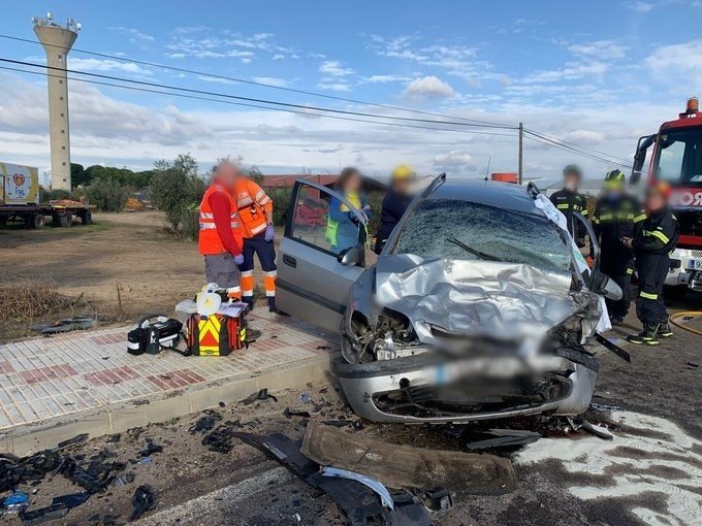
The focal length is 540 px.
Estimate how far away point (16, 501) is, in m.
3.098
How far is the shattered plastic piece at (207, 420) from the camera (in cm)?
427.7
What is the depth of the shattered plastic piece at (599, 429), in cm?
411.7
